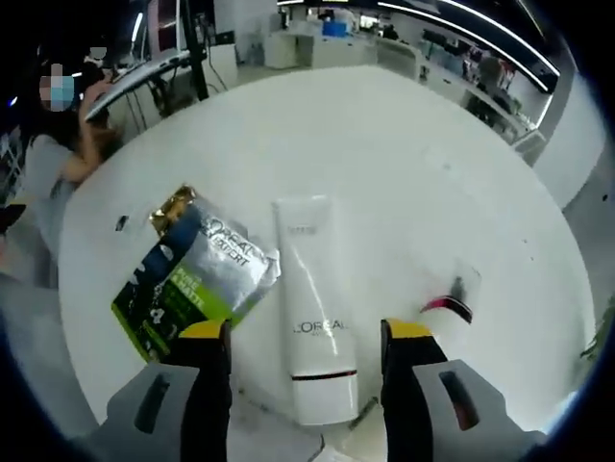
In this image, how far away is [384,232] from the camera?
0.607 feet

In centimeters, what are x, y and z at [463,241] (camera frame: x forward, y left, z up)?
(18.3, -18.3, -1.0)

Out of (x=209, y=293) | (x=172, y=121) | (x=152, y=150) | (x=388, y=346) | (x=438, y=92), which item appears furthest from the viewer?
(x=438, y=92)

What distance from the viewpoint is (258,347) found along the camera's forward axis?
129 mm

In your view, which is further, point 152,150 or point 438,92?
point 438,92

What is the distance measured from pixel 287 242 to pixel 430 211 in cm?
16.4

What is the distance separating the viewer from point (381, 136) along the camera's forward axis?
0.912 feet

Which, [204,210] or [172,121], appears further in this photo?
[172,121]

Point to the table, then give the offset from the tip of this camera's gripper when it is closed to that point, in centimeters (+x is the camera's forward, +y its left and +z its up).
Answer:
(404, 154), offset (12.9, -13.3, 16.8)

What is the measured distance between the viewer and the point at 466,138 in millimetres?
333

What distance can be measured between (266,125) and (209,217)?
182mm

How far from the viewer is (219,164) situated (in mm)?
232

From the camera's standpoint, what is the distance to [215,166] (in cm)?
22.9

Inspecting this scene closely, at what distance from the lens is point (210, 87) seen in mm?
1332

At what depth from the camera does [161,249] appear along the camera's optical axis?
0.535 feet

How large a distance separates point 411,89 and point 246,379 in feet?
2.62

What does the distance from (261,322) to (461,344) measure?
0.18 meters

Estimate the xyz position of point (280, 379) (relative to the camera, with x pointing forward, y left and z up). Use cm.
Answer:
(11.7, 1.8, -10.5)
